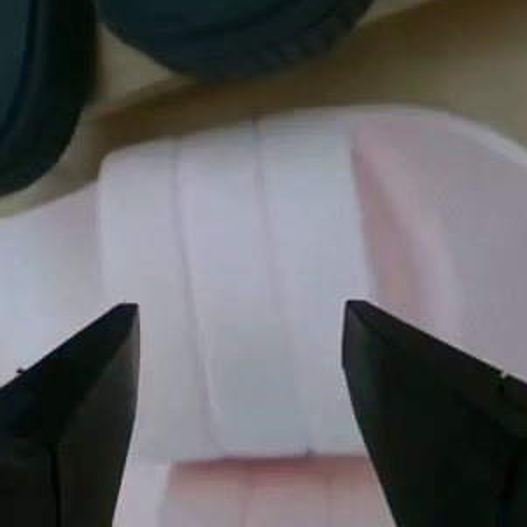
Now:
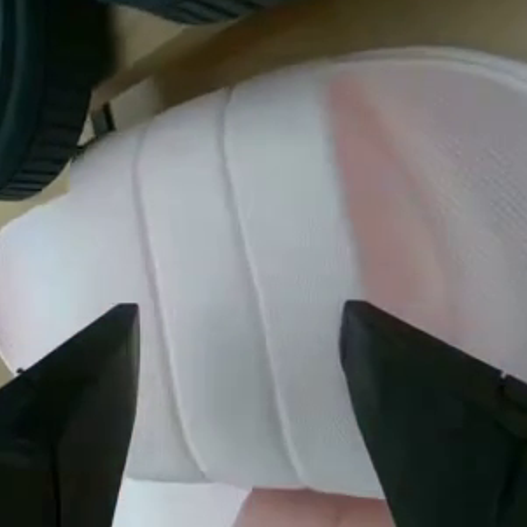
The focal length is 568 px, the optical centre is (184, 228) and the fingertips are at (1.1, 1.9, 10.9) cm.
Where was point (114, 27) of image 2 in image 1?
[102, 63]
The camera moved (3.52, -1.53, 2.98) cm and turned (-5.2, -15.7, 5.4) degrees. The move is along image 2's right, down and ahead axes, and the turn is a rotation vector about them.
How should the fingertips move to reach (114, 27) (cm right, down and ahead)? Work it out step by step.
In image 1: (102, 63)
Lens distortion: small
Corrected for the turn = (102, 63) rotated by (5.2, 15.7, -5.4) degrees = (240, 8)
Disparity in x = 240 - 114 = 126 px
Pixels from centre = 240 - 184 = 56 px
Depth = (focal length * move right - pixels from centre * move ahead) / disparity = (568 * 3.52 - 56 * 2.98) / 126 = (1999.36 - 166.88) / 126 = 1832.48 / 126 = 14.5 cm
Right of the camera = (x - centre x) * depth / focal length = (114 - 184) * 14.5 / 568 = -1.8 cm
Down from the camera = (y - centre y) * depth / focal length = (27 - 228) * 14.5 / 568 = -5.1 cm
From the fingertips = (right, down, depth) - fingertips = (-1.8, -5.1, 14.5) - (1.1, 1.9, 10.9) = (-2.9, -7.0, 3.6) cm
Between the fingers? no
